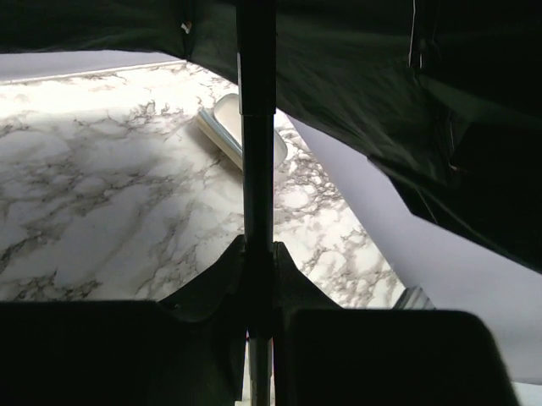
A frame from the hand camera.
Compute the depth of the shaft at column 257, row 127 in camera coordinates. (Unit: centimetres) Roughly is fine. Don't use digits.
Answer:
Ten centimetres
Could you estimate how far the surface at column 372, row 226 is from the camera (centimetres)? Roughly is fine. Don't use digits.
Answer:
Eighty-three centimetres
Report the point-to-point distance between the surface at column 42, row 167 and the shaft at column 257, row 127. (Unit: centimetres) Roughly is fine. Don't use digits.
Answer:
Forty-nine centimetres
